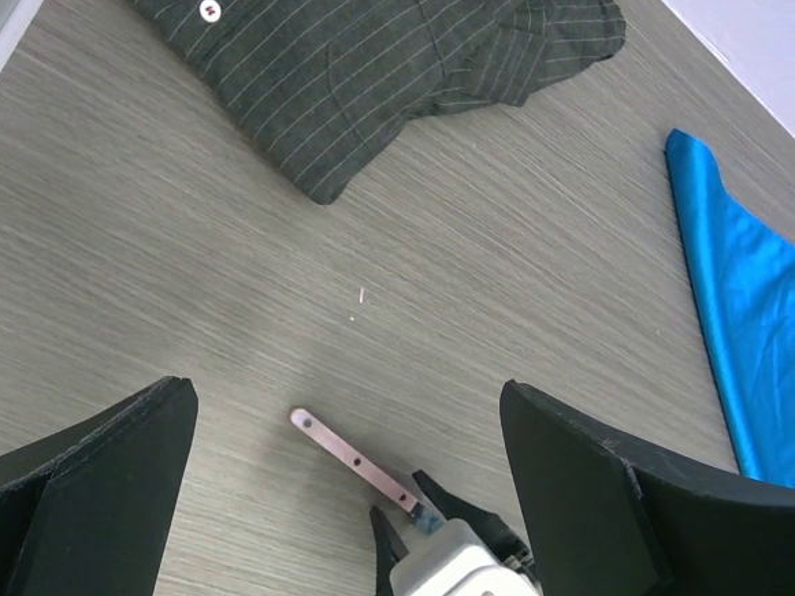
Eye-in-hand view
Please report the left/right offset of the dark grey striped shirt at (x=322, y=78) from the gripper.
Left by 1.6cm
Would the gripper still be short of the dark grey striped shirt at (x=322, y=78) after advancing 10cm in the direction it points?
Yep
